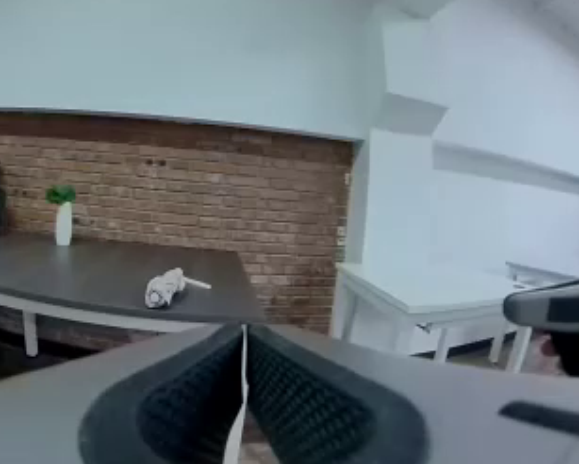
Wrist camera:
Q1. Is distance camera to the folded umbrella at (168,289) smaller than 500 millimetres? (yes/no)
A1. No

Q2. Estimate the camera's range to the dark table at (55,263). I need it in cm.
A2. 84.0 centimetres

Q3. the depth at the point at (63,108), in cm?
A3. 106.0 centimetres

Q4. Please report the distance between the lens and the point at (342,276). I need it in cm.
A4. 142.6 centimetres

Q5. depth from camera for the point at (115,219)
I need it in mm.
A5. 1333 millimetres

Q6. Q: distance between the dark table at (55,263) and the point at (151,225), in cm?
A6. 58.7 centimetres

